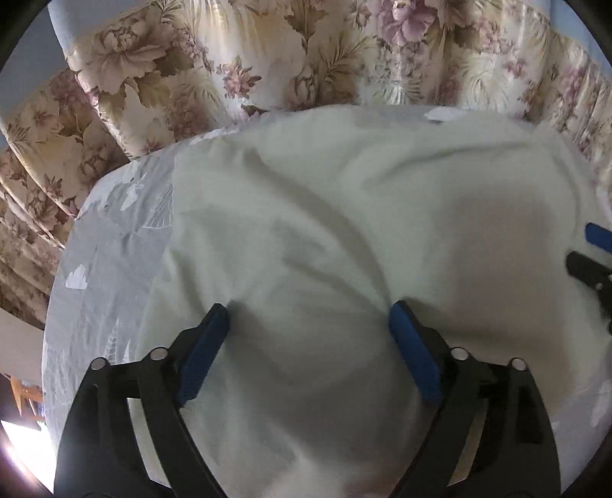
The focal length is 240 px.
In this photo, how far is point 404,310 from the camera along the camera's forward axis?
97 mm

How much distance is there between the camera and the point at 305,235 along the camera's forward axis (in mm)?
125

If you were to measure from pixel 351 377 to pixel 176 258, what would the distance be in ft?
0.414

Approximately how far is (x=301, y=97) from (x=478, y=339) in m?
0.336

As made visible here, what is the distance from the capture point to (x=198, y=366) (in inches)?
3.00

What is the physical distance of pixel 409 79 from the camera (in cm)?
26.4

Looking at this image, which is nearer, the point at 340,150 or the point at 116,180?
the point at 340,150

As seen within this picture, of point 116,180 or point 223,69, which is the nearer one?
point 223,69

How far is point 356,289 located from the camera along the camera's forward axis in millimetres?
112

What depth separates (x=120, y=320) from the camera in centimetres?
16.2

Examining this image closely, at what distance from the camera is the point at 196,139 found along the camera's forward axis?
0.286 meters

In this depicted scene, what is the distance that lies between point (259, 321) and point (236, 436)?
62 millimetres

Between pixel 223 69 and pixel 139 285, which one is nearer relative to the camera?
pixel 139 285

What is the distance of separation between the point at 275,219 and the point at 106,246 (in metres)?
0.241

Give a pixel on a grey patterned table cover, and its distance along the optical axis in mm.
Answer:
(111,261), 199 mm

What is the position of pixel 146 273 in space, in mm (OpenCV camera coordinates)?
(-149, 26, 183)

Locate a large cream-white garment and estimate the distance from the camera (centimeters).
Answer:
[344, 229], 12.6 centimeters

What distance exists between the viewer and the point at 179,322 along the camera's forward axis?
116 millimetres

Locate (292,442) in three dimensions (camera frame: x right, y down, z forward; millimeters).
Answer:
(-6, 86, 77)
